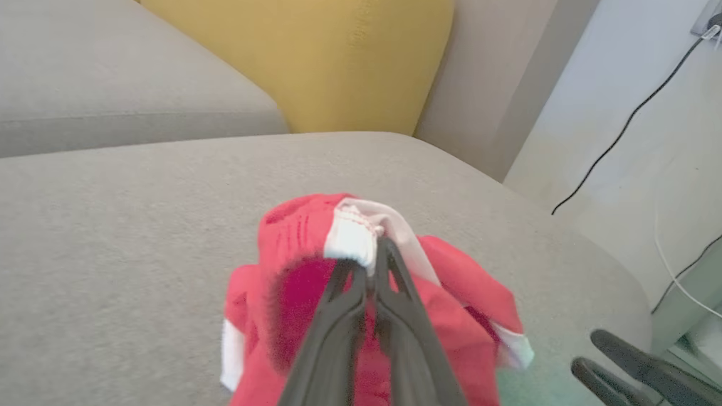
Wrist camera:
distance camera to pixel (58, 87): 0.475 metres
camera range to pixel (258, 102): 0.714 metres
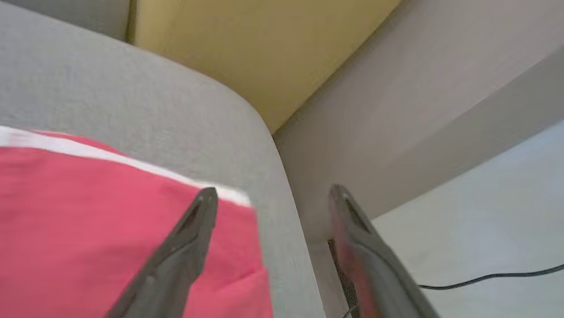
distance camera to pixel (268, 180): 0.306 metres
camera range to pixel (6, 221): 0.144 metres
